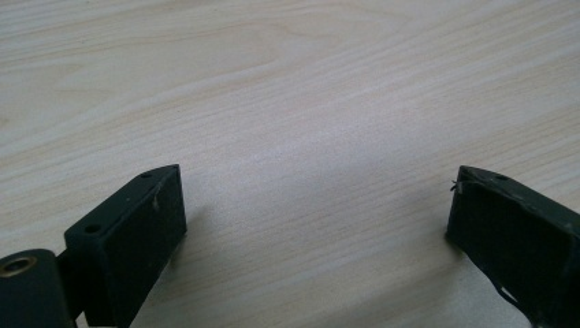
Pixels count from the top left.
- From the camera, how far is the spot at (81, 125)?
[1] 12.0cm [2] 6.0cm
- 1
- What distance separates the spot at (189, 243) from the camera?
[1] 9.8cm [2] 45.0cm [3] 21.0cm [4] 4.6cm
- 1
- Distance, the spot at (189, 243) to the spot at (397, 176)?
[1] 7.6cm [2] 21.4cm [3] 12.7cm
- 1
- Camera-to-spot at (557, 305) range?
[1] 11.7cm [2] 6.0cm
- 2
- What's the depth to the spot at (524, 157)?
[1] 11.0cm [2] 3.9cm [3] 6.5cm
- 1
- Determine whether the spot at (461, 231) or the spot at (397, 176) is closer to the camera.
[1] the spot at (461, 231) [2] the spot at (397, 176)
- 1
